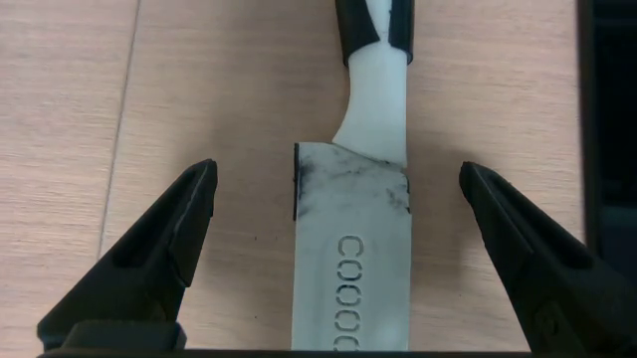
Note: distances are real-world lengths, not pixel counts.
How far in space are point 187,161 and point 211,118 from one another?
0.02 meters

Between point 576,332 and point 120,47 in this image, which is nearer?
point 576,332

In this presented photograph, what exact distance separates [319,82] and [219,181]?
6.0cm

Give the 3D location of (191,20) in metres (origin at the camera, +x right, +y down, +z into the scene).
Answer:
(-0.056, -0.071, 0.147)

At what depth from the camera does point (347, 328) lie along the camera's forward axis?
0.11m

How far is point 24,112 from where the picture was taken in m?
0.14

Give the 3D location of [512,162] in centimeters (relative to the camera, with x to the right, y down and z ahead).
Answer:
(8.1, -0.6, 13.5)

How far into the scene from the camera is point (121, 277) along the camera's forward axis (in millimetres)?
71

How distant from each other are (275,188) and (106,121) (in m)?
0.08

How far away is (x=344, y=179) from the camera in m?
0.12

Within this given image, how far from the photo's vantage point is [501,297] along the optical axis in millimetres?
126

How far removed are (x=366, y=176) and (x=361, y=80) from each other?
1.47 inches

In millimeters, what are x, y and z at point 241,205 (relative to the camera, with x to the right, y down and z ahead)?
(-30, 11, 133)

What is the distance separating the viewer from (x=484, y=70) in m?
0.14

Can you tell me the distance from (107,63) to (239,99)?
6.1 cm

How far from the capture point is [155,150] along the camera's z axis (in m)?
0.14

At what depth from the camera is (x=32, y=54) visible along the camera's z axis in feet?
0.48

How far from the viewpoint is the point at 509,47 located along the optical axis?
0.14 meters

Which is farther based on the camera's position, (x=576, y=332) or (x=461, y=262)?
(x=461, y=262)

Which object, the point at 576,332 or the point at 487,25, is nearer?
the point at 576,332

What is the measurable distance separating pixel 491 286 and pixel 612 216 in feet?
0.19
